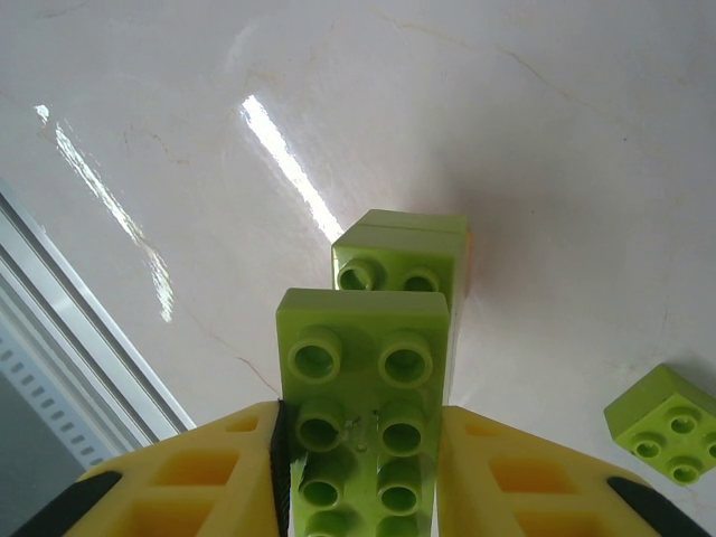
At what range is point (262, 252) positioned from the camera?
0.690 ft

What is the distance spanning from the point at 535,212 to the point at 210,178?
14.2 centimetres

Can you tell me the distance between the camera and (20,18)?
0.665 ft

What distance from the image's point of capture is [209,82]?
0.186 meters

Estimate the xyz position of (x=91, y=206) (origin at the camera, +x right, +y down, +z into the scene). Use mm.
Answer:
(-141, -33, 233)

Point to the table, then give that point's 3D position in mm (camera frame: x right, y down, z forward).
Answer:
(280,157), at (-33, -48, 190)

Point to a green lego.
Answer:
(360,369)

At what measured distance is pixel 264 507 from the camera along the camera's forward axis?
65 millimetres

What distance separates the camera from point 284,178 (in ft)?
0.631

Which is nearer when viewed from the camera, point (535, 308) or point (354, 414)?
point (354, 414)

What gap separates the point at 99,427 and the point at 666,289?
0.347 m

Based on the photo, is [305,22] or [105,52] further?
[105,52]

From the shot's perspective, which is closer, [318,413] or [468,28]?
[318,413]

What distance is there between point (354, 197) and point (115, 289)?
0.515ft

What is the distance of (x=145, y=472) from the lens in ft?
0.209

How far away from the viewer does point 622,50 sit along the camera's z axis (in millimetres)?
140

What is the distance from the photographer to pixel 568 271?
17.1 cm

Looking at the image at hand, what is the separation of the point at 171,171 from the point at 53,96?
0.072 m

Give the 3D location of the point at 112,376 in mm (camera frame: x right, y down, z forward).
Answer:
(-158, 70, 283)
